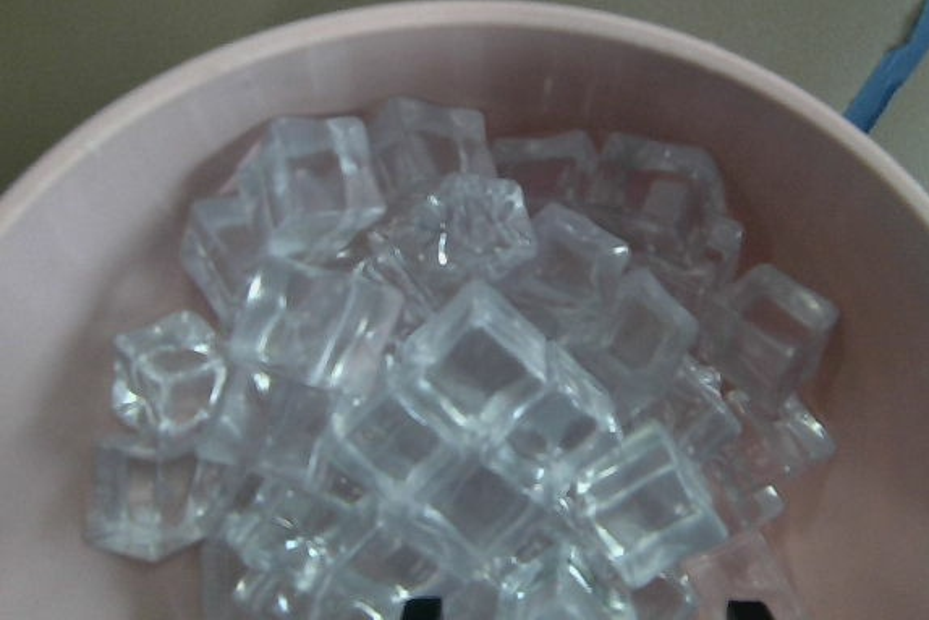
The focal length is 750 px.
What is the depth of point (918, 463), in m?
0.157
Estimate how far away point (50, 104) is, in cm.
19.8
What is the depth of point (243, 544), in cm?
15.8
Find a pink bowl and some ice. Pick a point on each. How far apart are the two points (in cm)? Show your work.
Pink bowl: at (915, 526), depth ~ 15.9 cm
Ice: at (170, 368), depth ~ 16.0 cm
Gap in the image plane ~ 16.3 cm
Depth gap = 16.0 - 15.9 = 0.1 cm
Straight-line distance = sqrt(gap in the image plane**2 + depth gap**2) = sqrt(16.3**2 + 0.1**2) = 16.3 cm
